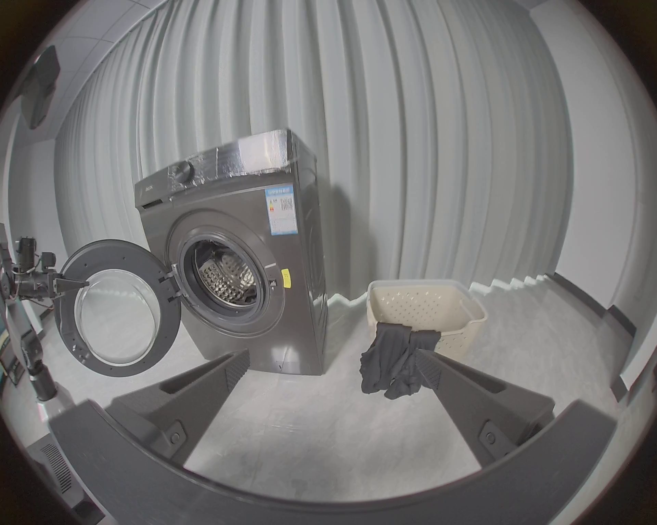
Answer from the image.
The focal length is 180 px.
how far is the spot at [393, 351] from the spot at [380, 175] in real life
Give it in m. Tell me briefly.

Estimated: 0.823m.

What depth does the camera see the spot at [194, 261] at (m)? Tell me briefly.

The spot at [194, 261] sits about 0.554m away.

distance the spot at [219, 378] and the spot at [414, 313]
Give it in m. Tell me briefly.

It's about 0.778m.

